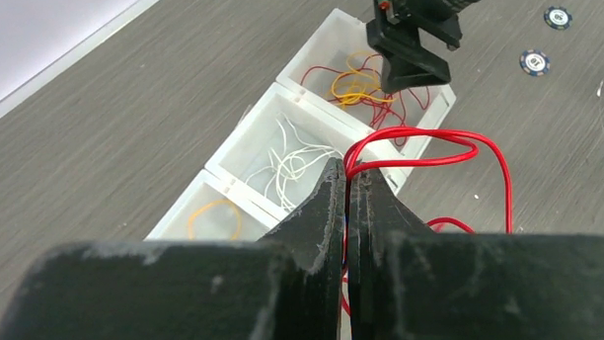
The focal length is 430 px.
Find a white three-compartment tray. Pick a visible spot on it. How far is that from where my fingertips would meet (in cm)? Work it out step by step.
Where the fingertips would meet: pixel (352, 167), depth ~ 14.9 cm
White three-compartment tray: pixel (284, 124), depth ~ 54.2 cm
Ahead = object depth - fingertip depth = 54.2 - 14.9 = 39.3 cm
Right of the fingertips ~ -9.5 cm
Down from the fingertips ~ -0.7 cm
Straight-line distance = sqrt(ahead**2 + right**2 + down**2) = sqrt(39.3**2 + (-9.5)**2 + (-0.7)**2) = 40.4 cm
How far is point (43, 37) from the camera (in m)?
0.550
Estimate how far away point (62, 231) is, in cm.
48.7
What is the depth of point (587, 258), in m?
0.033
